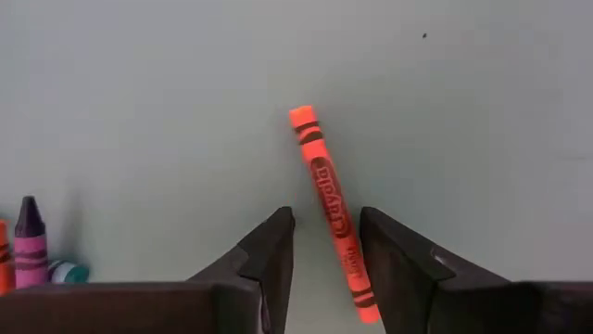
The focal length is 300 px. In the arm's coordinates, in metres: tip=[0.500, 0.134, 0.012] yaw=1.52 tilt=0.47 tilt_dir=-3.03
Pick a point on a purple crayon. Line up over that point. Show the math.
Purple crayon: pixel (30, 243)
Going straight down, the gripper lands at: (326, 222)
Offset right in the picture ≈ -0.100 m
Offset up in the picture ≈ -0.007 m
Picture right, in the arm's axes = (cos(yaw), sin(yaw)) = (cos(1.52), sin(1.52)) = (0.051, 0.999)
Picture up, in the arm's axes = (-sin(yaw), cos(yaw)) = (-0.999, 0.051)
Move = offset right × picture right + offset up × picture up = -0.100 × (0.051, 0.999) + (-0.007) × (-0.999, 0.051) = (0.002, -0.100) m
Goal = tip + move = (0.500, 0.134) + (0.002, -0.100) = (0.502, 0.034) m
Distance to move = √(0.002² + (-0.100)²) = 0.100 m
Lined up to begin with (within 0.02 m)? 0.100 ≥ 0.02, so no
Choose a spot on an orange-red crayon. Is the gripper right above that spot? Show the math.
Orange-red crayon: pixel (331, 204)
Going straight down, the gripper lands at: (326, 222)
Offset right in the picture ≈ 0.002 m
Offset up in the picture ≈ 0.007 m
Picture right, in the arm's axes = (cos(yaw), sin(yaw)) = (cos(1.52), sin(1.52)) = (0.051, 0.999)
Picture up, in the arm's axes = (-sin(yaw), cos(yaw)) = (-0.999, 0.051)
Move = offset right × picture right + offset up × picture up = 0.002 × (0.051, 0.999) + 0.007 × (-0.999, 0.051) = (-0.007, 0.002) m
Goal = tip + move = (0.500, 0.134) + (-0.007, 0.002) = (0.493, 0.136) m
Distance to move = √((-0.007)² + 0.002²) = 0.007 m
Lined up (within 0.02 m)? 0.007 < 0.02, so yes
